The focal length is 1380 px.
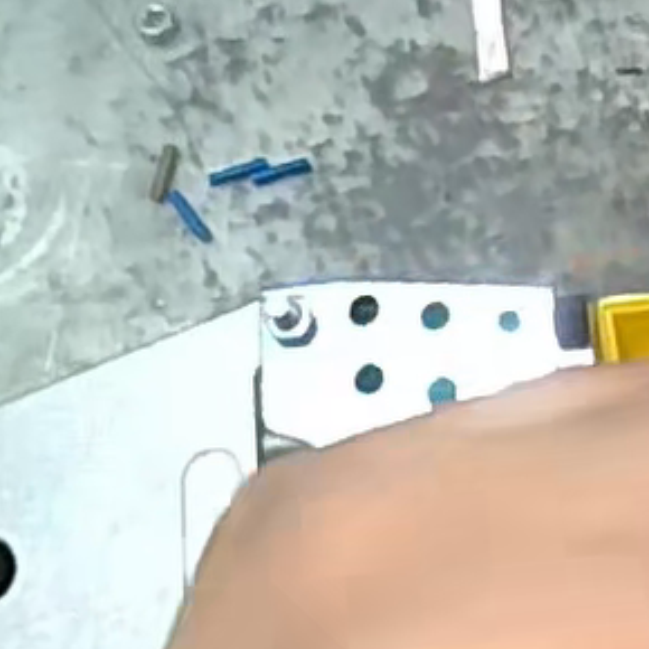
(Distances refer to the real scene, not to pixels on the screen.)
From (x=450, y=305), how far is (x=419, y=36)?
0.067 m

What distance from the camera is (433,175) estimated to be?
23.5 centimetres

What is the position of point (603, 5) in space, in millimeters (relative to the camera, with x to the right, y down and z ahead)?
(50, -57, 240)

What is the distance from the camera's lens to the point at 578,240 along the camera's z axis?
0.229 meters

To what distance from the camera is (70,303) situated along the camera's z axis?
23.9cm

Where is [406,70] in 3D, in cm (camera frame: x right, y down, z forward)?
(1.4, -4.5, 24.2)

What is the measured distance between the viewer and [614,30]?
9.39 inches

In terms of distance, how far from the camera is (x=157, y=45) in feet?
0.819

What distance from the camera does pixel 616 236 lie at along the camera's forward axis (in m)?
0.228

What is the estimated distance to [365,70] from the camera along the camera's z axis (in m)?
0.243

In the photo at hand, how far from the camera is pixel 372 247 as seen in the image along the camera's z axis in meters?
0.234

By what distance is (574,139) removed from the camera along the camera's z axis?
23.4 centimetres

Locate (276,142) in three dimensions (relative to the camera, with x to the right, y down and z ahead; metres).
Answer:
(-0.008, -0.032, 0.241)
